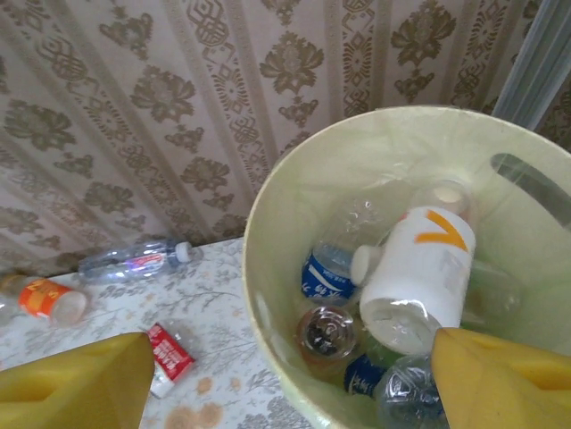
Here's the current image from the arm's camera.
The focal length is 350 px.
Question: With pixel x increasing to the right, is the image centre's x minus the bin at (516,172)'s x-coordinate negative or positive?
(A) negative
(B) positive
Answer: A

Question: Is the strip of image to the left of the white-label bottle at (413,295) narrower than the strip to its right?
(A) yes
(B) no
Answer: B

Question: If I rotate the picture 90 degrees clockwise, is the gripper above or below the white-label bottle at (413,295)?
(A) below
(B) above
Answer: B

